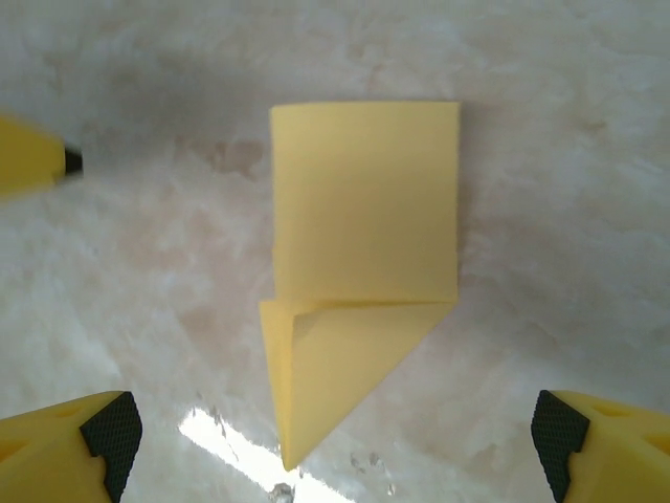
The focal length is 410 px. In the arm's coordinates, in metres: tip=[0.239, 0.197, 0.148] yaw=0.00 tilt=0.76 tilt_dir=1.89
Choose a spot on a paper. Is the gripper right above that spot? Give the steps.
Paper: pixel (366, 267)
Spot straight below the gripper: (409, 384)
Offset right in the image ~ -0.016 m
Offset up in the image ~ 0.060 m
Image right, in the arm's axes = (cos(yaw), sin(yaw)) = (cos(0.00), sin(0.00)) = (1.000, 0.000)
Image up, in the arm's axes = (-sin(yaw), cos(yaw)) = (0.000, 1.000)
Move = offset right * image right + offset up * image up = -0.016 * (1.000, 0.000) + 0.060 * (0.000, 1.000) = (-0.016, 0.060) m
New position = tip + move = (0.239, 0.197) + (-0.016, 0.060) = (0.223, 0.257) m
Distance to move = sqrt((-0.016)**2 + 0.060**2) = 0.062 m
Lined up (within 0.02 m)? 0.062 >= 0.02, so no
